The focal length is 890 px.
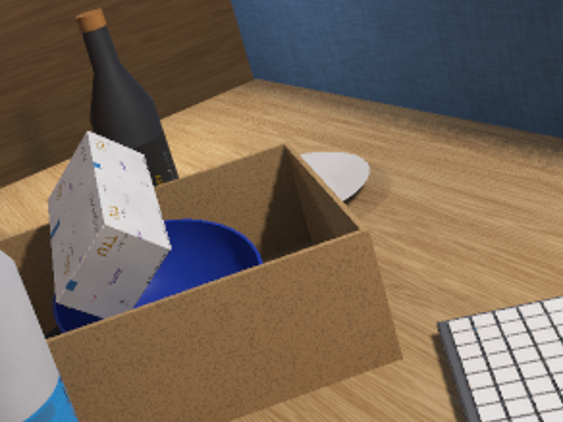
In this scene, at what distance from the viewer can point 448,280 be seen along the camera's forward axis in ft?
2.770

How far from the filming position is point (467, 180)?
3.375ft

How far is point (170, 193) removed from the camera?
92.5 cm

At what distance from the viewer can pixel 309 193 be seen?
0.888 metres

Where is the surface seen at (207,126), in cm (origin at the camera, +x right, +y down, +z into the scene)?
(-12.5, -14.3, 148.7)

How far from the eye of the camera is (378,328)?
2.417 feet

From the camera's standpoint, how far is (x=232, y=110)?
5.021 feet

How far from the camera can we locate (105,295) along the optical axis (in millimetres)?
737

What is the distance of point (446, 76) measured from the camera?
1.193 metres

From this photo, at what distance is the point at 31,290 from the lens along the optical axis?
3.033 feet

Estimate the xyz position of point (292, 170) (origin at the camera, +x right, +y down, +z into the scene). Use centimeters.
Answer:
(1.1, -4.3, 94.5)

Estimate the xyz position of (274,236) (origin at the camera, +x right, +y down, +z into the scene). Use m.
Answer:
(-0.008, 0.027, 0.969)
